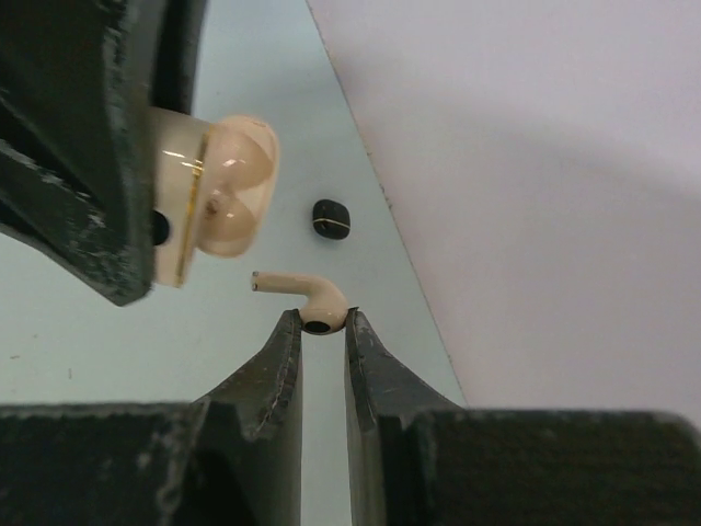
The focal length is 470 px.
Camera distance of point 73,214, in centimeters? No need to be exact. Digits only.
11

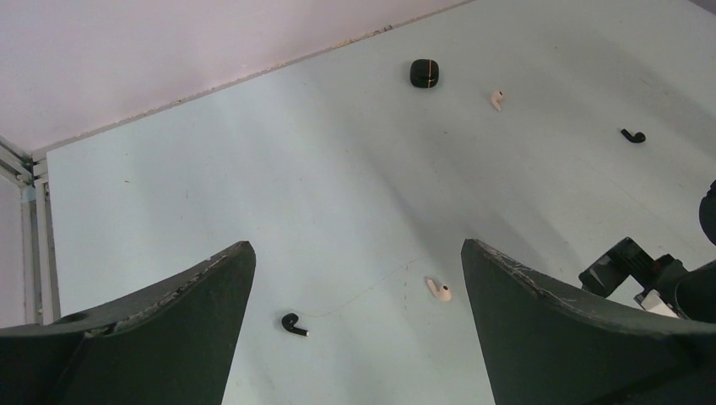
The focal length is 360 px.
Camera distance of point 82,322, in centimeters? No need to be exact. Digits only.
7

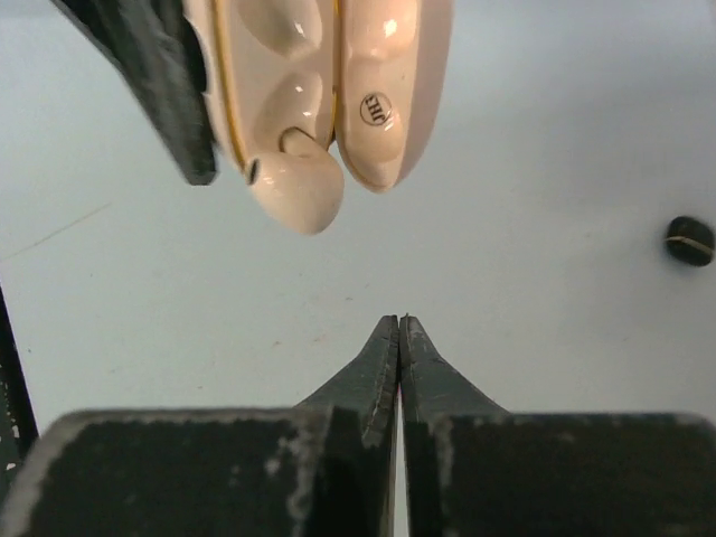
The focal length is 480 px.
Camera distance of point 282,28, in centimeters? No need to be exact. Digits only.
8

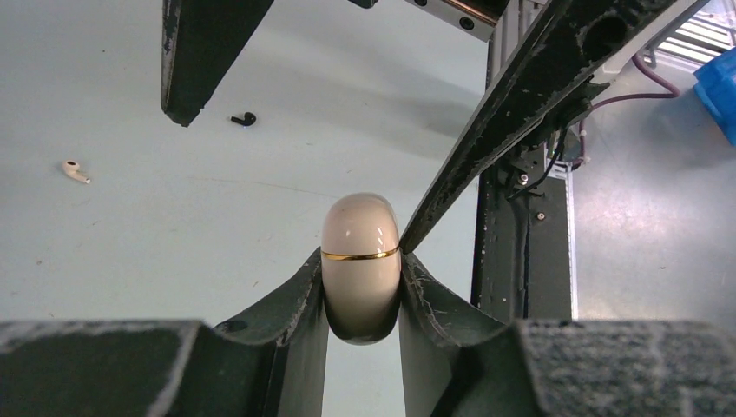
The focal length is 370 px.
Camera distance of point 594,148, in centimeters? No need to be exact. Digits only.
57

